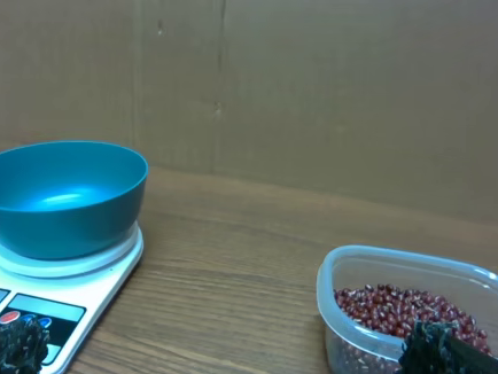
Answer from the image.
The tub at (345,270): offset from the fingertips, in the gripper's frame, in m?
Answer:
You'd move 0.103 m right, 0.118 m down and 0.203 m forward.
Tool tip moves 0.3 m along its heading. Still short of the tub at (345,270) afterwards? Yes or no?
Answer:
no
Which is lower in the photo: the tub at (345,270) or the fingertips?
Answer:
In the photo, the fingertips appear lower than the tub at (345,270).
